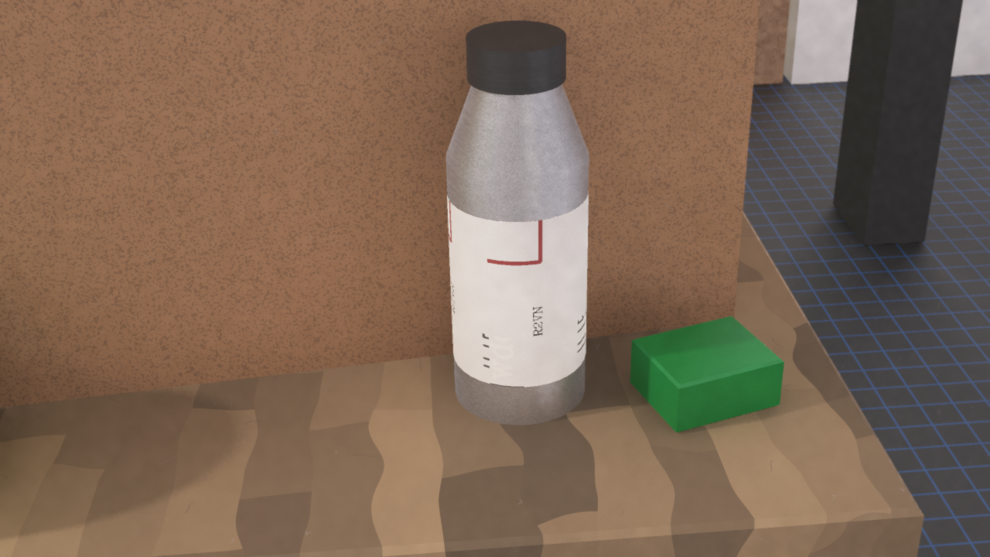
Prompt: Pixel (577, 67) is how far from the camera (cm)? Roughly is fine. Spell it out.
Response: forty-two centimetres

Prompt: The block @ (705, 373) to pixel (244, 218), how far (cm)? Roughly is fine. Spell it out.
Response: sixteen centimetres

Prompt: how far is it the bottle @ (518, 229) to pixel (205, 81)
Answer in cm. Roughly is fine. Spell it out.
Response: eleven centimetres

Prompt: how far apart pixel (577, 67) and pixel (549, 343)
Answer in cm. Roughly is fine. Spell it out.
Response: nine centimetres

